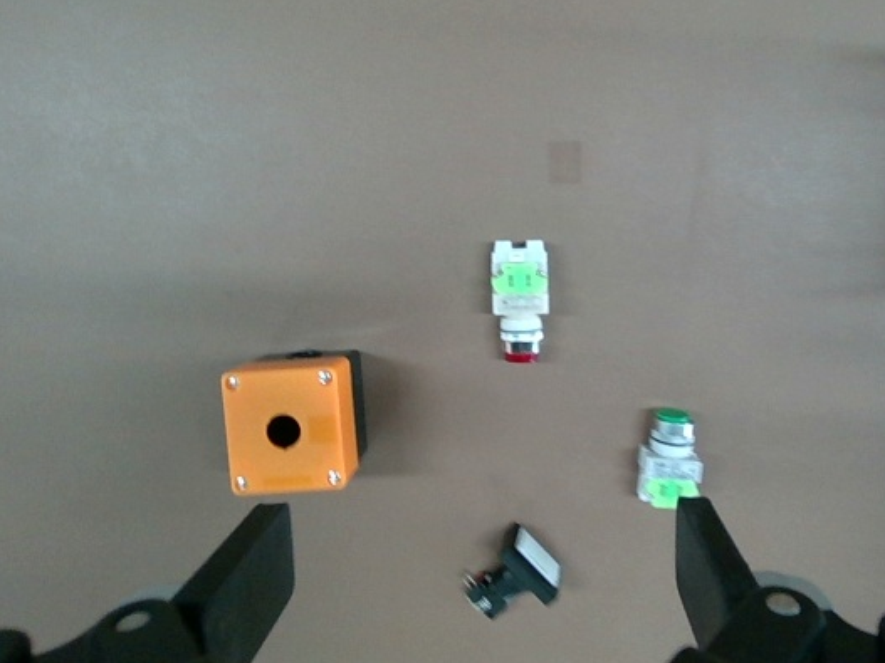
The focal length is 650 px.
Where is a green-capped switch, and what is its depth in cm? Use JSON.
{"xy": [667, 457], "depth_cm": 44.4}
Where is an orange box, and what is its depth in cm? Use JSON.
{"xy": [291, 425], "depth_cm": 41.6}
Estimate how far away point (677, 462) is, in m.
0.44
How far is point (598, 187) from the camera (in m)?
0.45
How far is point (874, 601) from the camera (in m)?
0.48
